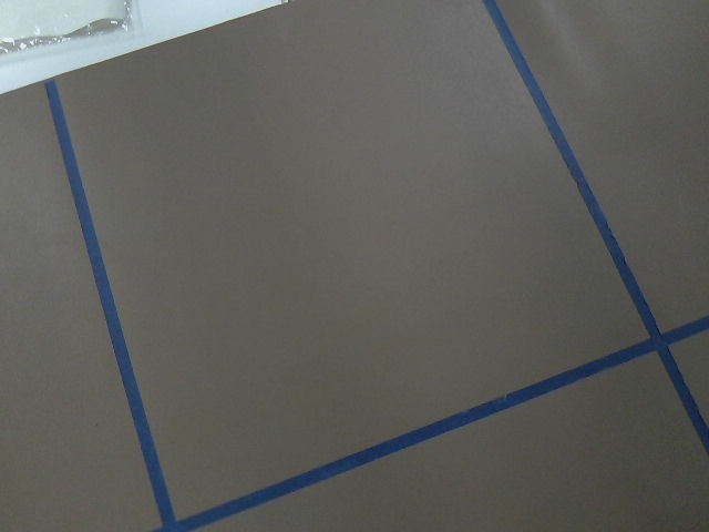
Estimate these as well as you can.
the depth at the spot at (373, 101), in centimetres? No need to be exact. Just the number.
45
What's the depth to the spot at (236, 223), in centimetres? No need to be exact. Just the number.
43
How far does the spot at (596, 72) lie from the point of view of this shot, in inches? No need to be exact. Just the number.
18
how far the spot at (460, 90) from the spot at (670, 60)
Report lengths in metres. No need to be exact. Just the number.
0.19
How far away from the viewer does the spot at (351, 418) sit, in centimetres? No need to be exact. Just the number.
40
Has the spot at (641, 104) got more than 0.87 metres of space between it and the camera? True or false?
false
